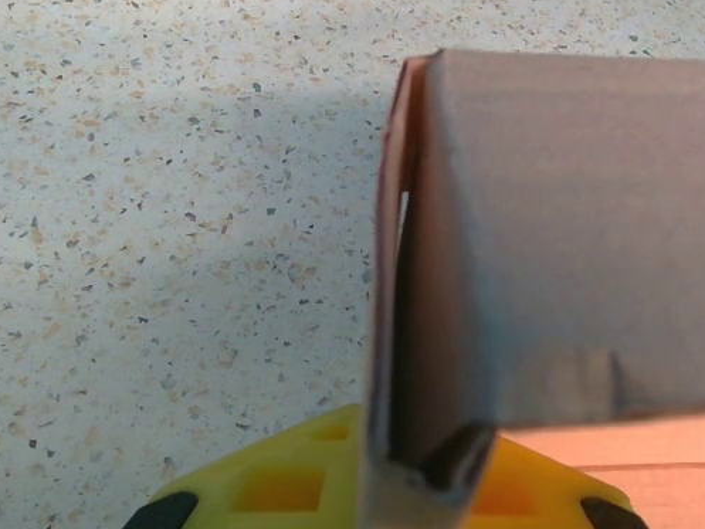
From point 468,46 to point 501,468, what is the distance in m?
0.195

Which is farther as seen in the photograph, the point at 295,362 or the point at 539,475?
the point at 295,362

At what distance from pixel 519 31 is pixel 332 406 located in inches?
6.92

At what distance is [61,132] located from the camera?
18.8 centimetres

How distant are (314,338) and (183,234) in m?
0.054

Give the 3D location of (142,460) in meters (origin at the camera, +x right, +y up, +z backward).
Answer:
(-0.056, -0.052, -0.153)

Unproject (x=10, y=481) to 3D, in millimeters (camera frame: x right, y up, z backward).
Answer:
(-87, -55, -148)

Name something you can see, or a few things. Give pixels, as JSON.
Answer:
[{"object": "box", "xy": [607, 250]}]

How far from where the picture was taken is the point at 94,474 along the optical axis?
150 millimetres

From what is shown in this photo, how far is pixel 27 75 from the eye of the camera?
0.196m

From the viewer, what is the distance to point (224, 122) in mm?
197

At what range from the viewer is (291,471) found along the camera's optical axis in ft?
0.236

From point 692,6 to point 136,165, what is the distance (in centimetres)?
26.2

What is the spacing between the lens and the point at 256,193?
187mm

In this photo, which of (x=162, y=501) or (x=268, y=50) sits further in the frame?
(x=268, y=50)

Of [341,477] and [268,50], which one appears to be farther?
[268,50]

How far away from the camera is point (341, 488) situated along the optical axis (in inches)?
2.62

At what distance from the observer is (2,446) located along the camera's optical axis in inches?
5.94
